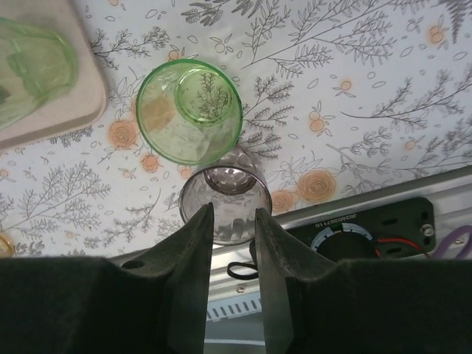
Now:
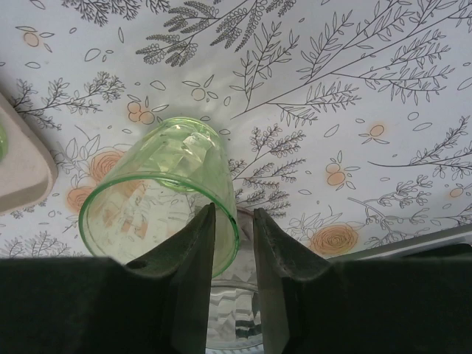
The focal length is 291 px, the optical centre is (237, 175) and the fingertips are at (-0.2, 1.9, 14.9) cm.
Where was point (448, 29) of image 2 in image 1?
[388, 11]
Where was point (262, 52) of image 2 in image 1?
[265, 19]
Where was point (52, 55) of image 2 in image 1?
[125, 12]
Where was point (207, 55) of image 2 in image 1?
[229, 19]
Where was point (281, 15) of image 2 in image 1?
out of view
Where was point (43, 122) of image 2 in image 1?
[106, 63]
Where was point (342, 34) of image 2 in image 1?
[319, 10]
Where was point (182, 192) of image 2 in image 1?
[199, 126]
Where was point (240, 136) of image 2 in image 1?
[246, 83]
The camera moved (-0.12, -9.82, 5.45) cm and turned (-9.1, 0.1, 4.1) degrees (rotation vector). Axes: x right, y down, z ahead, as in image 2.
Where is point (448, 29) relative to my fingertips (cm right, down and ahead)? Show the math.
In image 1: (388, 11)
Lens distortion: small
Corrected for the turn = (388, 11) rotated by (9.1, -0.1, -4.1) degrees = (390, -69)
Parallax in y = -69 - 29 = -98 px
Pixels from centre = -69 - 175 = -244 px
Depth = (focal length · move down - pixels from centre · move ahead) / parallax = (291 · (-9.82) - (-244) · 5.45) / (-98) = (-2857.62 - (-1329.8)) / (-98) = -1527.82 / (-98) = 15.6 cm
Right of the camera = (x - centre x) · depth / focal length = (448 - 237) · 15.6 / 291 = 11.3 cm
Down from the camera = (y - centre y) · depth / focal length = (29 - 175) · 15.6 / 291 = -7.8 cm
Offset = (right, down, depth) - fingertips = (11.3, -7.8, 15.6) - (-0.2, 1.9, 14.9) = (11.5, -9.7, 0.7) cm
Would the fingertips close on that exact spot? no
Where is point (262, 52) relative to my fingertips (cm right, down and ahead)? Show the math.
In image 1: (265, 19)
Lens distortion: small
Corrected for the turn = (265, 19) rotated by (9.1, -0.1, -4.1) degrees = (253, -48)
Parallax in y = -48 - 52 = -100 px
Pixels from centre = -48 - 175 = -223 px
Depth = (focal length · move down - pixels from centre · move ahead) / parallax = (291 · (-9.82) - (-223) · 5.45) / (-100) = (-2857.62 - (-1215.35)) / (-100) = -1642.27 / (-100) = 16.4 cm
Right of the camera = (x - centre x) · depth / focal length = (262 - 237) · 16.4 / 291 = 1.4 cm
Down from the camera = (y - centre y) · depth / focal length = (52 - 175) · 16.4 / 291 = -6.9 cm
Offset = (right, down, depth) - fingertips = (1.4, -6.9, 16.4) - (-0.2, 1.9, 14.9) = (1.6, -8.8, 1.5) cm
Would the fingertips close on that exact spot? no
